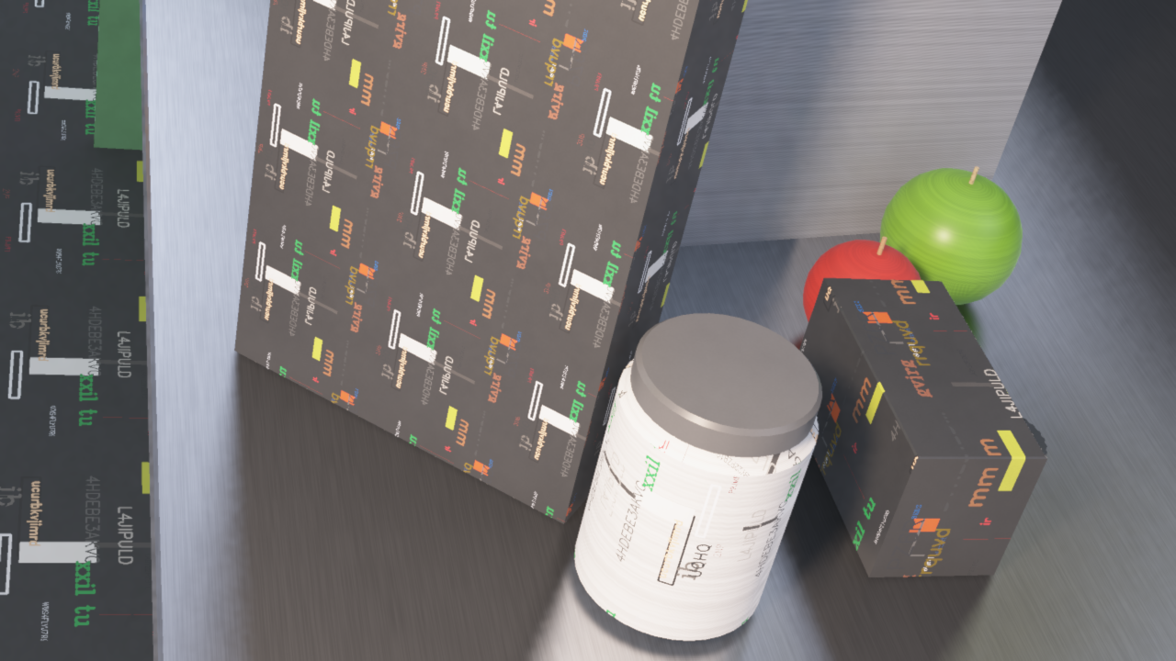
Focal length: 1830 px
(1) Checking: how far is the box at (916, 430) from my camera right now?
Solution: roughly 81.4 cm
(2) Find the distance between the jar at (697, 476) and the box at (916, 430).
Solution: roughly 13.6 cm
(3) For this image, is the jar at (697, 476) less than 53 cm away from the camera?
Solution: no
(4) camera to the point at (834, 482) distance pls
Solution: roughly 88.1 cm
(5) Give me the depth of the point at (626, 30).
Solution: roughly 69.4 cm
